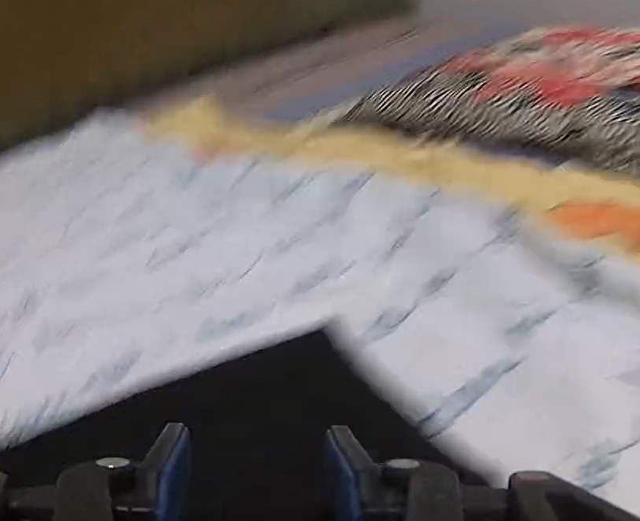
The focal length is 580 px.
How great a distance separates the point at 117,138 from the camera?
62.9 cm

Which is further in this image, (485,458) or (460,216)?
(460,216)

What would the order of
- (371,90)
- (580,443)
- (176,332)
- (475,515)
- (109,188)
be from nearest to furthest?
(475,515)
(580,443)
(176,332)
(109,188)
(371,90)

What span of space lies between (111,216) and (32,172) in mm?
237

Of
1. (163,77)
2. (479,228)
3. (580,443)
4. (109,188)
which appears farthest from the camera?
(163,77)

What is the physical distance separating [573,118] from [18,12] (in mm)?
1071

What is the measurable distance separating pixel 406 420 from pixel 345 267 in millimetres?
116

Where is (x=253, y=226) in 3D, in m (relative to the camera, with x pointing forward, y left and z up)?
(0.354, 0.040, 0.020)

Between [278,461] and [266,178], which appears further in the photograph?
[266,178]

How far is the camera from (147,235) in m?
0.38

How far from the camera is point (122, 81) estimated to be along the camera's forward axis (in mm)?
1237

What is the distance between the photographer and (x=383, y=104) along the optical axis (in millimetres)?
631

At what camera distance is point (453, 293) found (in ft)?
0.81

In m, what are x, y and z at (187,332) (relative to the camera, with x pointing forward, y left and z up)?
(0.259, 0.059, -0.032)

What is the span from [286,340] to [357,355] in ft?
0.11

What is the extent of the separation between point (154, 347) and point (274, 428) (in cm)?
9.1

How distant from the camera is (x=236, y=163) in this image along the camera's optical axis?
46.8cm

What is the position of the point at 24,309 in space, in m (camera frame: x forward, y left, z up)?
(0.300, 0.164, -0.026)

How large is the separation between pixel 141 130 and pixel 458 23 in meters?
0.80

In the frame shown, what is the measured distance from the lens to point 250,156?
0.48m

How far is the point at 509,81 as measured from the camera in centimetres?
60.6

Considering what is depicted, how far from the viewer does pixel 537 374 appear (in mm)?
191

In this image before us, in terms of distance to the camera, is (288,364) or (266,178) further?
(266,178)
